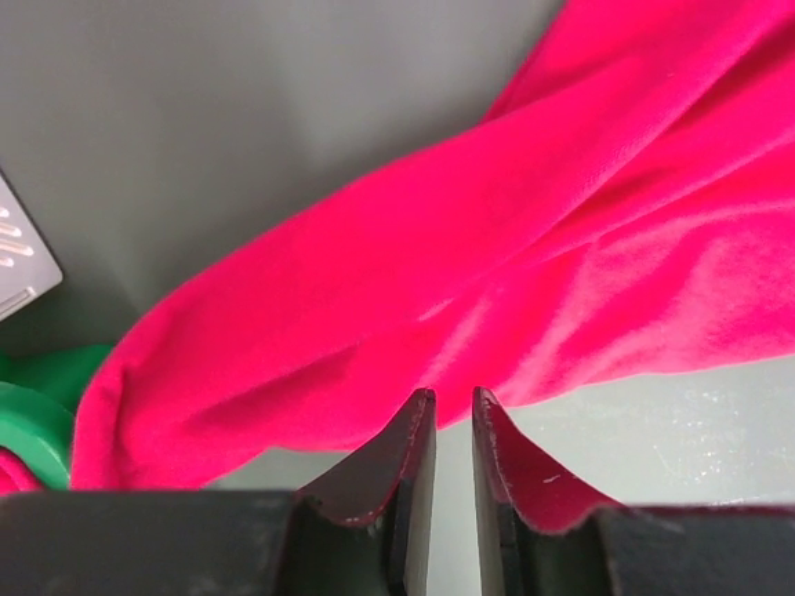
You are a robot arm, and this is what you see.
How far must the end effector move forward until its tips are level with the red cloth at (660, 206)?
approximately 5.3 cm
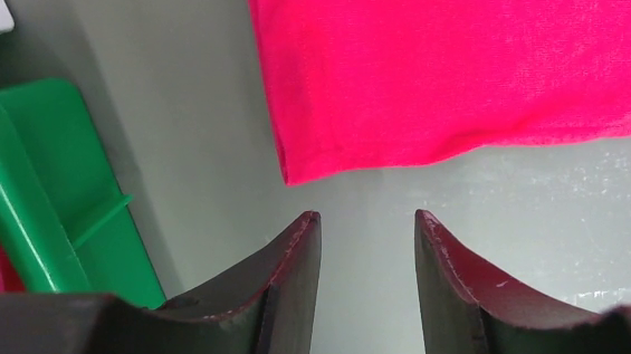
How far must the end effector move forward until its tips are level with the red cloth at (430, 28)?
approximately 5.4 cm
